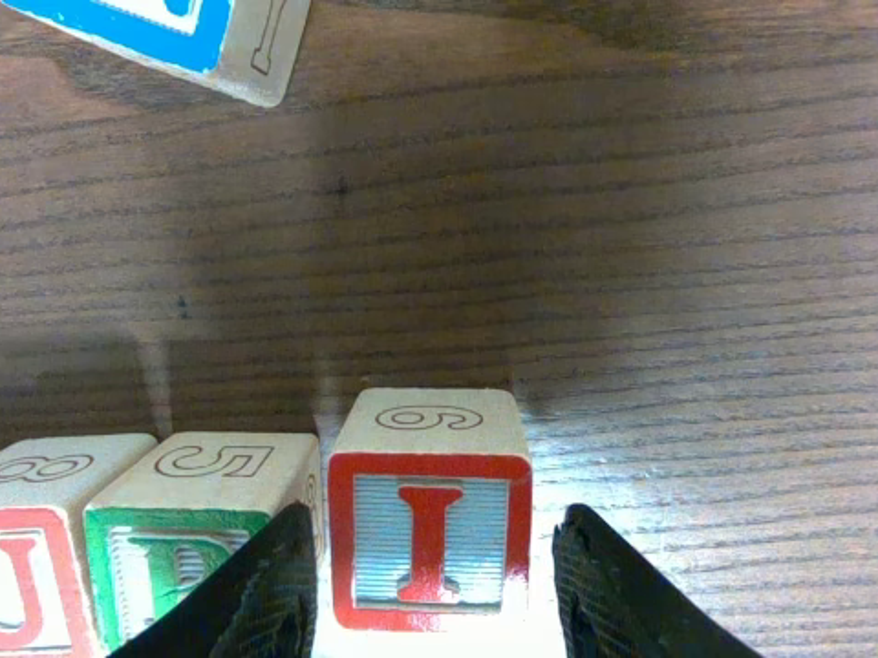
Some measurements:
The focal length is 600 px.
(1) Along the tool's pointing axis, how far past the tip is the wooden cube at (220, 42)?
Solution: 0.012 m.
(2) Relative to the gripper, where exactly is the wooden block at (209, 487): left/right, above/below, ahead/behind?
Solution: 0.035 m left / 0.007 m up / 0.004 m forward.
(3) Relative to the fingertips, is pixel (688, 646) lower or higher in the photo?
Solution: Lower.
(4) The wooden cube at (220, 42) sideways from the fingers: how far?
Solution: 0.026 m left.
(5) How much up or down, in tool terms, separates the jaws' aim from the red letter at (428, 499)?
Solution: 0.012 m up.
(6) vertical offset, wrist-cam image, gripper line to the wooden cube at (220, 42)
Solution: 0.072 m up.
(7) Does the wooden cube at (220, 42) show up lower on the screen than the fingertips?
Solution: No.
